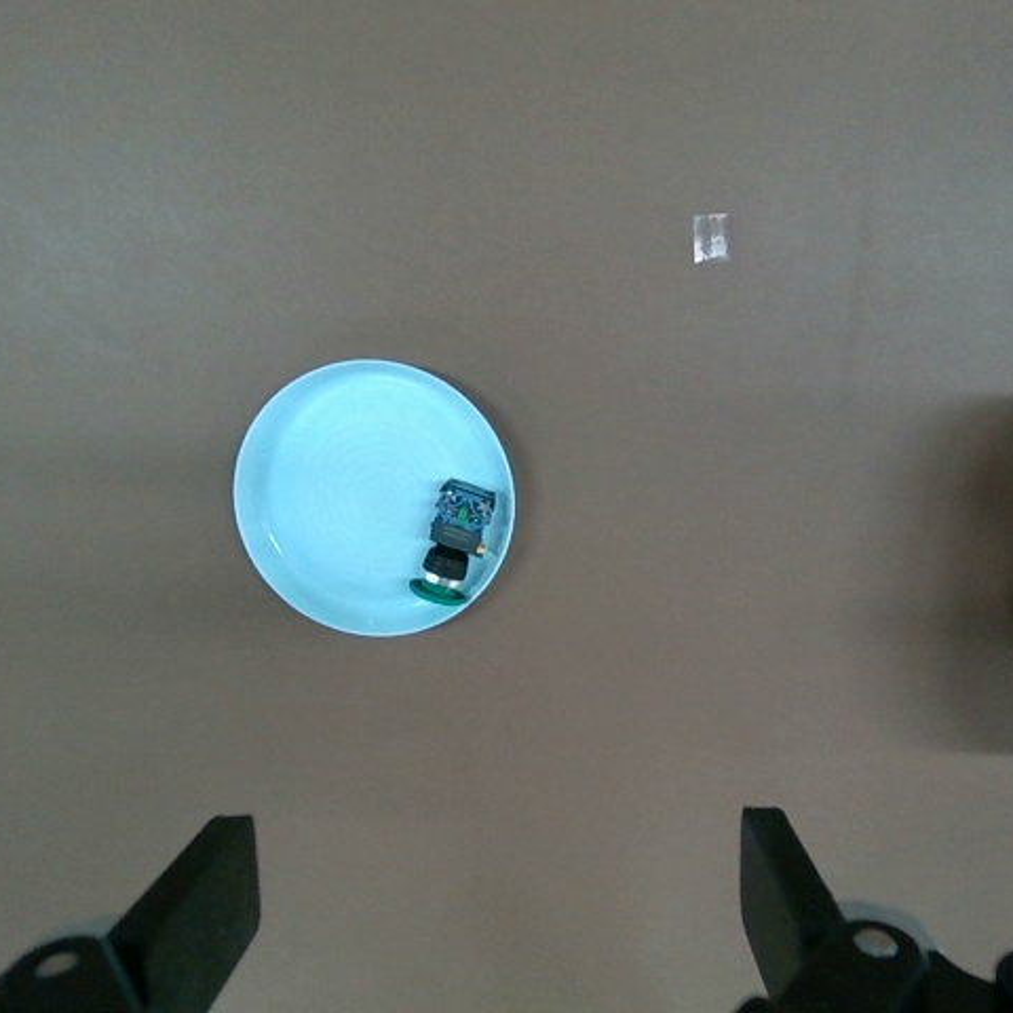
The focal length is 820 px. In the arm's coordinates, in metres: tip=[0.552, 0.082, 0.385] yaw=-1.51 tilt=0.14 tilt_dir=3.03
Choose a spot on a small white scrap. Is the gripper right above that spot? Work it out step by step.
Small white scrap: pixel (712, 239)
Spot straight below the gripper: (553, 478)
Gap right in the picture ≈ 0.103 m
Gap up in the picture ≈ 0.152 m
Picture right, in the arm's axes = (cos(yaw), sin(yaw)) = (cos(-1.51), sin(-1.51)) = (0.061, -0.998)
Picture up, in the arm's axes = (-sin(yaw), cos(yaw)) = (0.998, 0.061)
Move = gap right × picture right + gap up × picture up = 0.103 × (0.061, -0.998) + 0.152 × (0.998, 0.061) = (0.158, -0.094) m
Target = tip + move = (0.552, 0.082) + (0.158, -0.094) = (0.710, -0.012) m
Distance to move = √(0.158² + (-0.094)²) = 0.184 m
Lined up (within 0.02 m)? 0.184 ≥ 0.02, so no
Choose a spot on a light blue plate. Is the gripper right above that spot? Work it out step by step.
Light blue plate: pixel (328, 475)
Spot straight below the gripper: (553, 478)
Gap right in the picture ≈ -0.150 m
Gap up in the picture ≈ 0.005 m
Picture right, in the arm's axes = (cos(yaw), sin(yaw)) = (cos(-1.51), sin(-1.51)) = (0.061, -0.998)
Picture up, in the arm's axes = (-sin(yaw), cos(yaw)) = (0.998, 0.061)
Move = gap right × picture right + gap up × picture up = -0.150 × (0.061, -0.998) + 0.005 × (0.998, 0.061) = (-0.004, 0.150) m
Target = tip + move = (0.552, 0.082) + (-0.004, 0.150) = (0.548, 0.232) m
Distance to move = √((-0.004)² + 0.150²) = 0.150 m
Lined up (within 0.02 m)? 0.150 ≥ 0.02, so no
